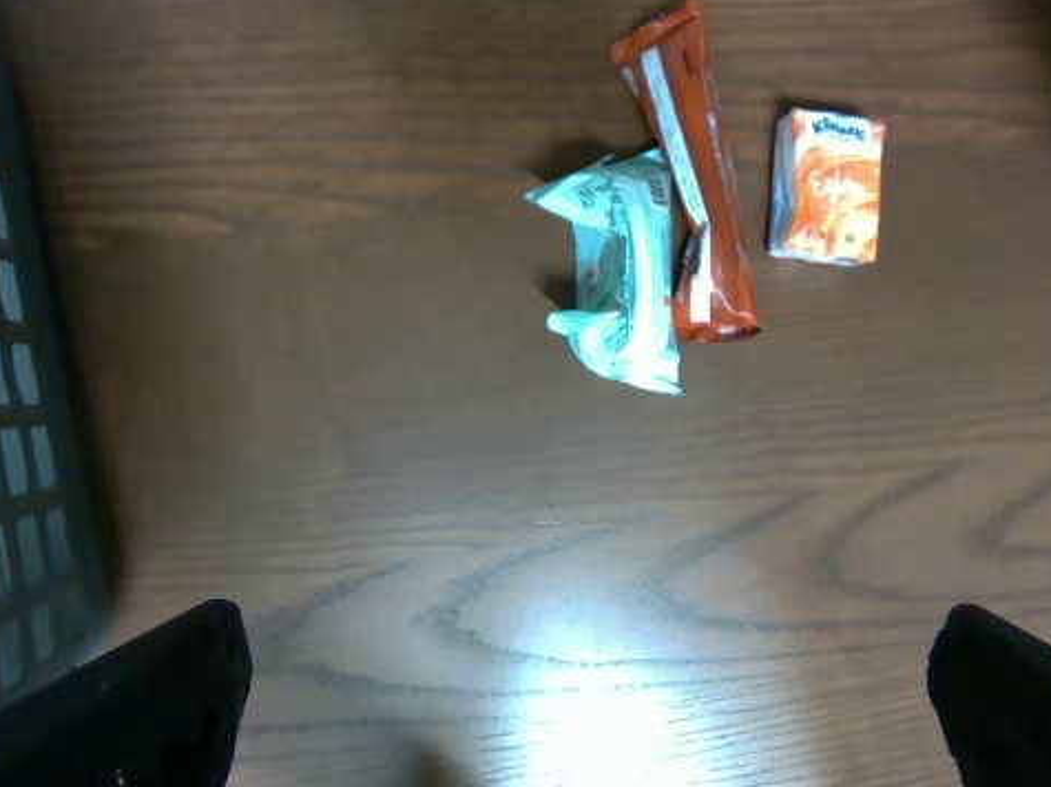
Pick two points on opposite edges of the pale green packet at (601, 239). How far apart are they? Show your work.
Physical size ~ 10.0 cm
Opposite edges: (598, 164), (607, 376)
Apparent size = sqrt((607 - 598)**2 + (376 - 164)**2) = 212 px
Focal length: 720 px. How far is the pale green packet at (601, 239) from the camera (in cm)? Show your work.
Depth = focal length * physical size / apparent size = 720 * 10.0 / 212 = 34.0 cm
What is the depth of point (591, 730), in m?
0.383
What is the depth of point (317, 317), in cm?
36.7
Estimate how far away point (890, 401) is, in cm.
39.7
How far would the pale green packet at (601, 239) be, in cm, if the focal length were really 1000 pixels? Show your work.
Depth = focal length * physical size / apparent size = 1000 * 10.0 / 212 = 47.2 cm
